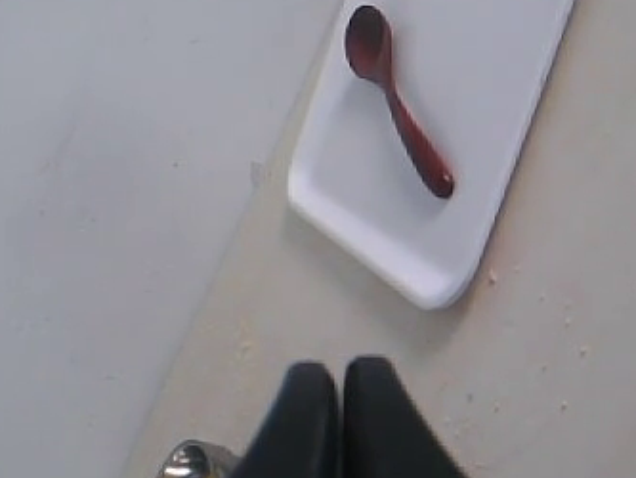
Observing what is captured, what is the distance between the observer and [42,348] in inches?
30.29

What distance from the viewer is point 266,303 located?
64.0cm

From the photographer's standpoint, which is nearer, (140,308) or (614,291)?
(614,291)

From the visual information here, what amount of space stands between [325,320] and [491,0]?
203mm

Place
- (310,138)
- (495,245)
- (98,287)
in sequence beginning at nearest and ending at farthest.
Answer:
(495,245) → (310,138) → (98,287)

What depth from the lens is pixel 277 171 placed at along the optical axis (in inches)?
27.51

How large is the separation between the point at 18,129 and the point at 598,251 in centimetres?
45.3

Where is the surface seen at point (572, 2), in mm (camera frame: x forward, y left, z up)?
(403, -111, 103)

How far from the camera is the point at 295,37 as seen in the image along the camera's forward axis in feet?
2.224

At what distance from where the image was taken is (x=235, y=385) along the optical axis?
649mm

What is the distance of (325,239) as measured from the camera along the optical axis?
1.915 feet

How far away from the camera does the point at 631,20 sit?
0.372 metres

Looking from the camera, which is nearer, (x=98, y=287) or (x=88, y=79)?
(x=88, y=79)

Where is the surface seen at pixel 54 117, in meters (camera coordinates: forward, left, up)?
(0.668, 0.187, 0.086)

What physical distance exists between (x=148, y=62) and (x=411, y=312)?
12.00 inches

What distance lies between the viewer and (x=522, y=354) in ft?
1.241

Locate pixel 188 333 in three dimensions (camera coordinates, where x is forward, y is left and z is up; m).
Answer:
(0.780, 0.106, -0.077)

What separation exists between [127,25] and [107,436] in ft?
1.224

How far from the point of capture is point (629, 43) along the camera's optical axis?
0.369 meters

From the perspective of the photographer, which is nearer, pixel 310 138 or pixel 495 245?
pixel 495 245

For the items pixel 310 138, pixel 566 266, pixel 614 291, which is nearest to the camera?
pixel 614 291

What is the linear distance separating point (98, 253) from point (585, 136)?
455 mm

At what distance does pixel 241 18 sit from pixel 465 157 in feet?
0.876
